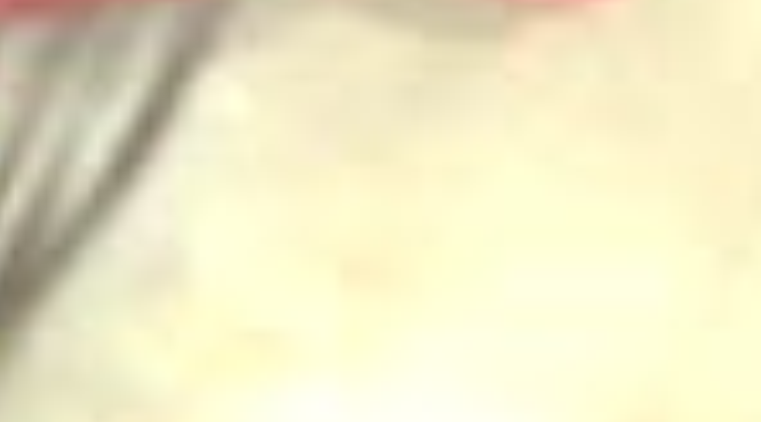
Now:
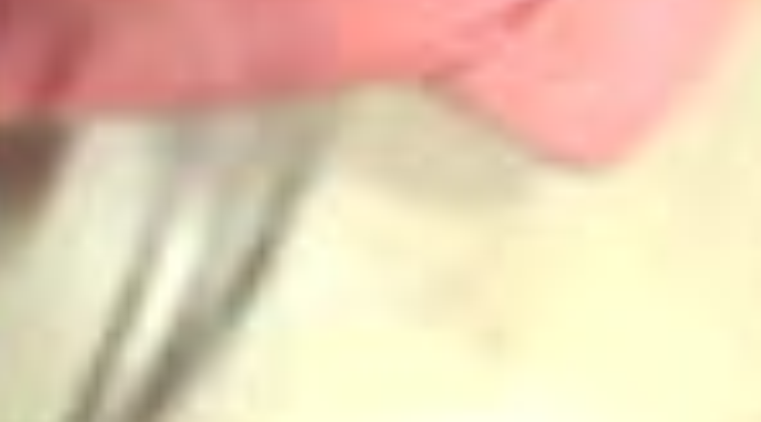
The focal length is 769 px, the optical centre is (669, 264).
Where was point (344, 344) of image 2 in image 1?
[209, 232]
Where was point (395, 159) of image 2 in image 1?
[289, 19]
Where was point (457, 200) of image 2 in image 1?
[357, 76]
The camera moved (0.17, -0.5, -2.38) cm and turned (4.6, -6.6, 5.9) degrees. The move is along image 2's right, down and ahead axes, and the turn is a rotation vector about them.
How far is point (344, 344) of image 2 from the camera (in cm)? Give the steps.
In image 1: (209, 232)
Lens distortion: too large to triangulate
Estimated depth ≈ 17.5 cm
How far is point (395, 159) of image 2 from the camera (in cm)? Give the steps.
In image 1: (289, 19)
Lens distortion: too large to triangulate
Estimated depth ≈ 17.3 cm
